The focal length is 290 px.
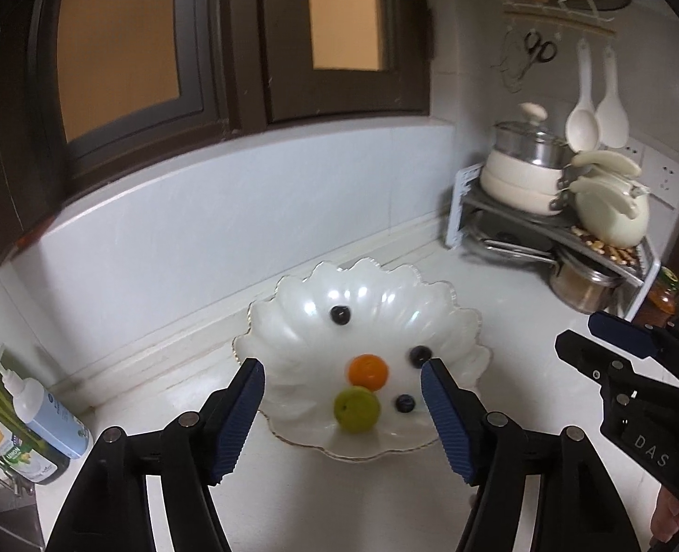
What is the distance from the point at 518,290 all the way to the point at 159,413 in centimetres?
60.2

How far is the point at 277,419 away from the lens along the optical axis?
243 millimetres

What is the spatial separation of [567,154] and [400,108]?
0.32m

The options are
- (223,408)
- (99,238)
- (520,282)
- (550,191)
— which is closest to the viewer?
(223,408)

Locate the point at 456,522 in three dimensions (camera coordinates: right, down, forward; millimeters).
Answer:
(112, 233, 181)

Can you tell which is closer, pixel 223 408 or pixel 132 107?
pixel 223 408

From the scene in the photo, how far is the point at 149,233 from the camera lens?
27.2 centimetres

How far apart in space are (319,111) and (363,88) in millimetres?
98

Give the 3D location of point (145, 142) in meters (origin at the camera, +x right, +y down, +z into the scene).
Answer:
(-0.284, -0.199, 0.318)

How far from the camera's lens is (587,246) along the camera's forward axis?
334 mm

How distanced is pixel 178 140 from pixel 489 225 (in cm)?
63.0

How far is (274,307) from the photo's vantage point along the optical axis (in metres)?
0.36

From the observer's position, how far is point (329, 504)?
21.2 centimetres

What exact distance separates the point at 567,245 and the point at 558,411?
28.9 centimetres

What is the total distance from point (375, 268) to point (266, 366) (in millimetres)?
204

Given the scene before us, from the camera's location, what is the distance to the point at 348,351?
1.191 feet

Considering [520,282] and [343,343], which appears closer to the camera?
[343,343]

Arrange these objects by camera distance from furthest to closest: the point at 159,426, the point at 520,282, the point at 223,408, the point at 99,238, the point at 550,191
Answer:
the point at 520,282 → the point at 550,191 → the point at 159,426 → the point at 99,238 → the point at 223,408

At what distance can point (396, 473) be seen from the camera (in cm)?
23.5

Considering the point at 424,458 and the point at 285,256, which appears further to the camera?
the point at 285,256

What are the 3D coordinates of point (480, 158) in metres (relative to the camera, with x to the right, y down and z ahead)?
(0.331, -0.282, 0.582)

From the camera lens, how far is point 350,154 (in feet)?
1.27

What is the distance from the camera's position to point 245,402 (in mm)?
88
